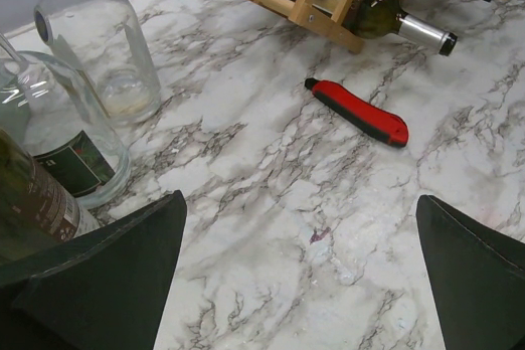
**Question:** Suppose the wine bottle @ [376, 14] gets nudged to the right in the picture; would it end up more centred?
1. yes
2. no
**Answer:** 2

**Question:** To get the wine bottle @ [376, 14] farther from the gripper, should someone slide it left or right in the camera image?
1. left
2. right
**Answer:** 2

